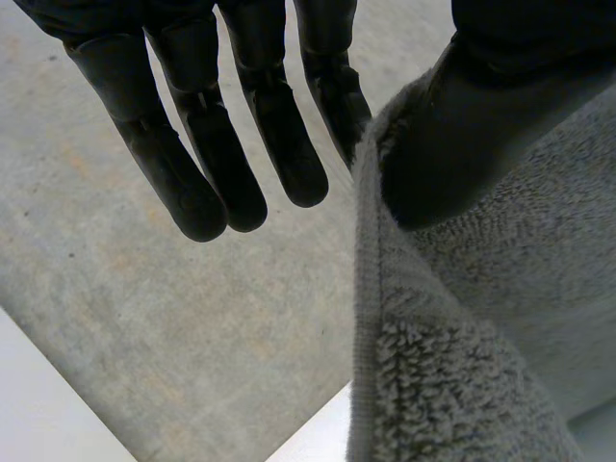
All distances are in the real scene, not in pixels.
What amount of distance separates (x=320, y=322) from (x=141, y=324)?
11.75 inches

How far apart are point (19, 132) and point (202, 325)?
1.407 ft

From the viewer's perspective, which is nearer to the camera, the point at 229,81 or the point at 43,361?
the point at 43,361

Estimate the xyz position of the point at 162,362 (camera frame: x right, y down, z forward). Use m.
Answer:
(-0.241, 0.211, 0.618)

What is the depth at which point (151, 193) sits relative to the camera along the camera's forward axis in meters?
0.631

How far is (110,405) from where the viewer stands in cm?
59.9

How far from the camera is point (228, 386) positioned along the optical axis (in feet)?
2.086

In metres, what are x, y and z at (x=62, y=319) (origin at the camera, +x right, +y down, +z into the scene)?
(-0.391, 0.135, 0.593)

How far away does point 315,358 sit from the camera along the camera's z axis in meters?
0.667

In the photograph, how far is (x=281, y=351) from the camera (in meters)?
0.656

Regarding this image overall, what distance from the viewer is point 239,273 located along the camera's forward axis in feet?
2.132

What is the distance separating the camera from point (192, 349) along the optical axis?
62.8 cm

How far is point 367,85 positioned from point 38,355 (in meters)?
0.720

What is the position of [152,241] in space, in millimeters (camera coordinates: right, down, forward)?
(-260, 12, 626)

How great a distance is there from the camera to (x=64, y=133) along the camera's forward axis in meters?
0.613

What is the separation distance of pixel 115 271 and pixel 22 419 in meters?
0.227

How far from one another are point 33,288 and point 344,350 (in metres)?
0.520

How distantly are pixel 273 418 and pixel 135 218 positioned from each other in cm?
41.3

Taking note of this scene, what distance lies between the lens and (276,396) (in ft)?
2.133
